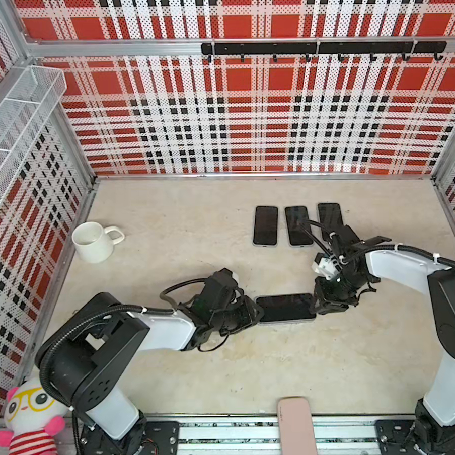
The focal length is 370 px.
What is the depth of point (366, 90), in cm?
104.1
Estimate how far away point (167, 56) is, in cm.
95.5
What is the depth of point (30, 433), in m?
0.70
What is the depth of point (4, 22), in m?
0.84
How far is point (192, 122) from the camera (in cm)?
112.4
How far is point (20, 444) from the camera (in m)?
0.69
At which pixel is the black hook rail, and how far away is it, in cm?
(405, 49), 89.8 cm
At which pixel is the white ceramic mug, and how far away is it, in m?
(93, 242), 0.974 m
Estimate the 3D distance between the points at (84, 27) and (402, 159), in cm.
100.9
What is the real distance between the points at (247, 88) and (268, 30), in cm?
16.9
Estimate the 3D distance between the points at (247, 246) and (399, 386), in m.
0.51
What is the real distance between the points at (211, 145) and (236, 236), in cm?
32.2
